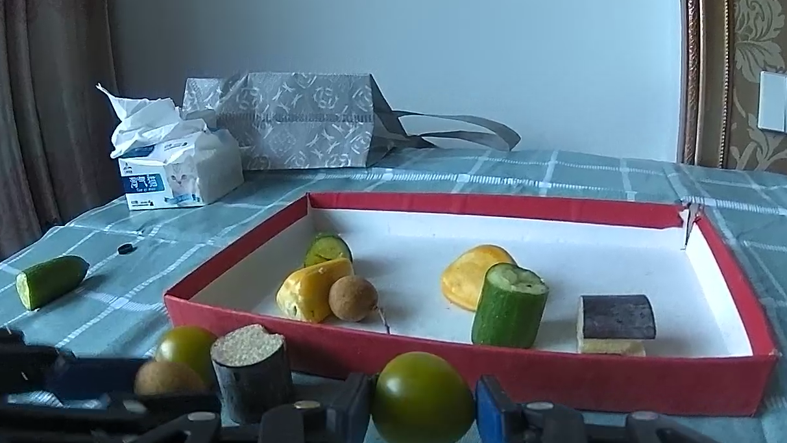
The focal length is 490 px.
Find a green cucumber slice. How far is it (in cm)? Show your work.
Pixel: (327, 249)
Endpoints: (306, 251), (347, 246)
Span in the image = √((347 − 306)² + (251 − 246)²) = 41 px
Physical span ≈ 2.7 cm
Distance from the camera = focal length × physical span / span in the image = 490 × 2.7 / 41 = 32.3 cm
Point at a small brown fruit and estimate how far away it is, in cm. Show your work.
Pixel: (351, 297)
Endpoints: (329, 306), (376, 291)
Span in the image = √((376 − 329)² + (306 − 291)²) = 49 px
Physical span ≈ 2.7 cm
Distance from the camera = focal length × physical span / span in the image = 490 × 2.7 / 49 = 27.0 cm
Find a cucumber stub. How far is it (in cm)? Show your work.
Pixel: (510, 307)
Endpoints: (478, 299), (542, 315)
Span in the image = √((542 − 478)² + (315 − 299)²) = 66 px
Physical span ≈ 3.3 cm
Distance from the camera = focal length × physical span / span in the image = 490 × 3.3 / 66 = 24.5 cm
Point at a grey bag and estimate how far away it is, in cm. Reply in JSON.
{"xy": [303, 119], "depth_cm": 58.4}
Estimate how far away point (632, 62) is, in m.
0.682
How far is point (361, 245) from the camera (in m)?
0.371
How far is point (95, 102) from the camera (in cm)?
93.0
